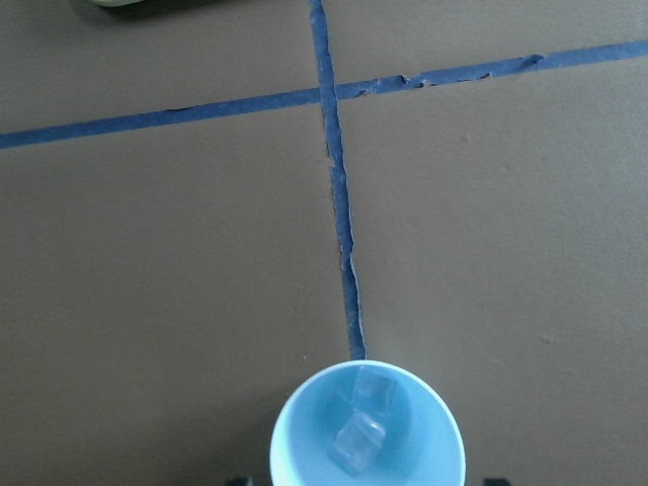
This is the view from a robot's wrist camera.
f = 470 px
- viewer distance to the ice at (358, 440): 26 centimeters.
